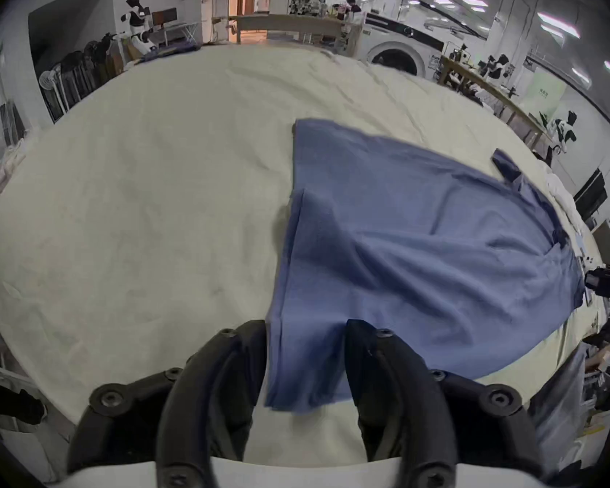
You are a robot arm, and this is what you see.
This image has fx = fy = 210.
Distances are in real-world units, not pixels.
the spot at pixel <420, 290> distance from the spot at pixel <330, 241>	3.6 in
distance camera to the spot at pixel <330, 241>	6.6 in
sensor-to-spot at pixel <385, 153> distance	9.2 in
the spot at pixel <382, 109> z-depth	12.8 in
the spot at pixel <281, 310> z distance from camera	5.8 in
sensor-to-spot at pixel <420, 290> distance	6.4 in
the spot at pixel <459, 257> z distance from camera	7.3 in
